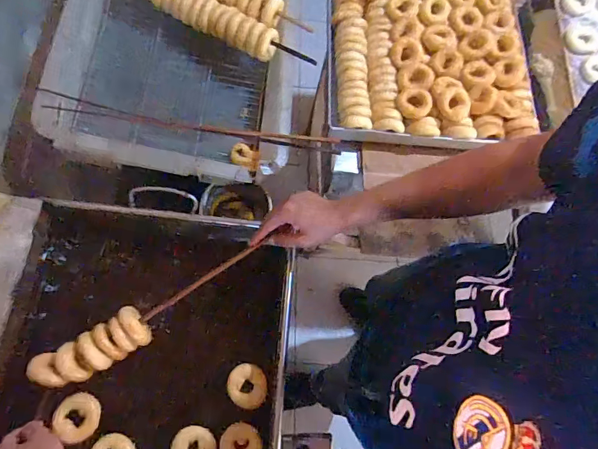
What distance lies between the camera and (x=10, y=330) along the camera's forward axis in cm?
69.8

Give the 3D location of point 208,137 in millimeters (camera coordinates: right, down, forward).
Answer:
(-203, -193, 916)

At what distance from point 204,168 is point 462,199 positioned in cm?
47.4

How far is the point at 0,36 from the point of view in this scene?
753mm

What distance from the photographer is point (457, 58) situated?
1015 mm

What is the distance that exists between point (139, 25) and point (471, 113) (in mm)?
775

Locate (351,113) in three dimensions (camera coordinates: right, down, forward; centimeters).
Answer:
(11.5, -24.5, 94.4)

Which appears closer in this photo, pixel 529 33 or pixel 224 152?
pixel 224 152

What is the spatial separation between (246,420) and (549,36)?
107.5 centimetres

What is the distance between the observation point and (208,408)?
0.736 metres

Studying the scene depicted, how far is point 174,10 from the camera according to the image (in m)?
0.963

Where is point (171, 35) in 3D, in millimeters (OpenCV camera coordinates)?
(-299, -441, 961)

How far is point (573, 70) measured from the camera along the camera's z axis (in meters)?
1.008

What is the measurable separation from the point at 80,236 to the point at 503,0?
3.764 feet

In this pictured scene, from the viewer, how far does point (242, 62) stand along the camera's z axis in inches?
38.26

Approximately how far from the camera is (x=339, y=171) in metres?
0.995

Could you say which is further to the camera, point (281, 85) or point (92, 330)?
point (281, 85)

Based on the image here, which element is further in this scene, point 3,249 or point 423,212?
point 3,249

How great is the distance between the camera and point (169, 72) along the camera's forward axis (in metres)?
0.978

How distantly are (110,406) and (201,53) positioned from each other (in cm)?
77.5

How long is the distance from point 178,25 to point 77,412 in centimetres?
85.3

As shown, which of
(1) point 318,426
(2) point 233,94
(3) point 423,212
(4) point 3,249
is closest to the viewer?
(3) point 423,212

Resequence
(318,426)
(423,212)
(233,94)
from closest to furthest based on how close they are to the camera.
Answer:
(423,212) < (318,426) < (233,94)
